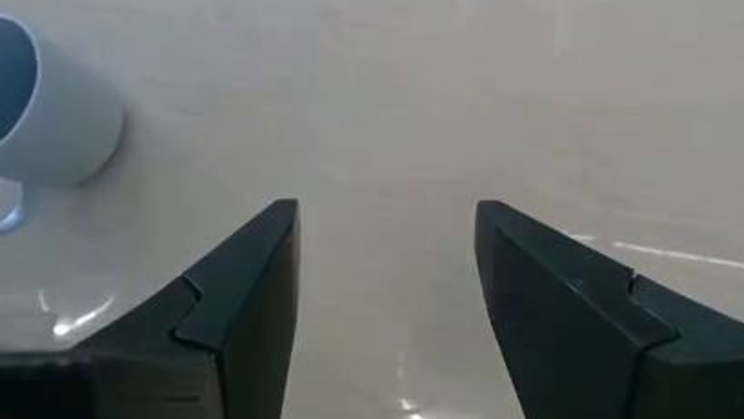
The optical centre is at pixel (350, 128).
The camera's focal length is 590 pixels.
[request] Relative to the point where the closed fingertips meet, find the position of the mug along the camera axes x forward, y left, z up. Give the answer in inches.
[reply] (8.3, 7.3, 1.0)
